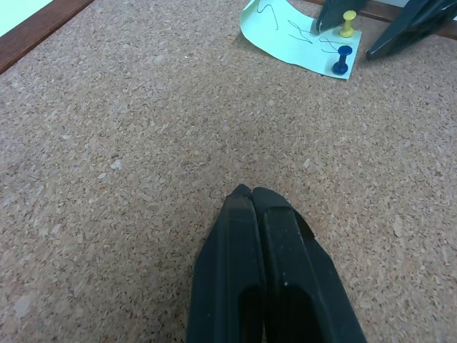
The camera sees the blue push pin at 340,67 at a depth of 14.5 centimetres.
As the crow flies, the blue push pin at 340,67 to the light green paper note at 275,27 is 4.8 centimetres.
